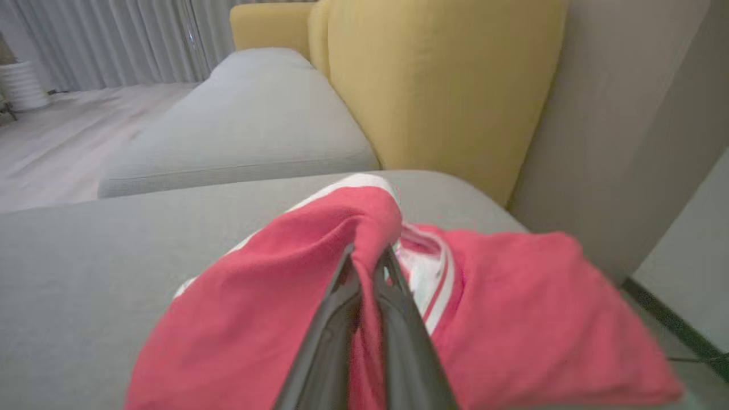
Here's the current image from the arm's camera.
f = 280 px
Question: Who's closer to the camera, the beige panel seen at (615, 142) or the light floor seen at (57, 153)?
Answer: The beige panel.

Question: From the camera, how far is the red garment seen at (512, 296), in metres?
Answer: The red garment seen at (512, 296) sits about 0.21 metres away.

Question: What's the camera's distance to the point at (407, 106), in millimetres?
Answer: Around 521 millimetres.

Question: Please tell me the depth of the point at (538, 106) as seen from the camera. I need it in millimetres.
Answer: Its depth is about 544 millimetres.

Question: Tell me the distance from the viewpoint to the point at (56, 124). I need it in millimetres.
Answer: It's roughly 1875 millimetres from the lens.

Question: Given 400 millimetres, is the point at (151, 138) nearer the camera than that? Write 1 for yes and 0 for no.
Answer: 0

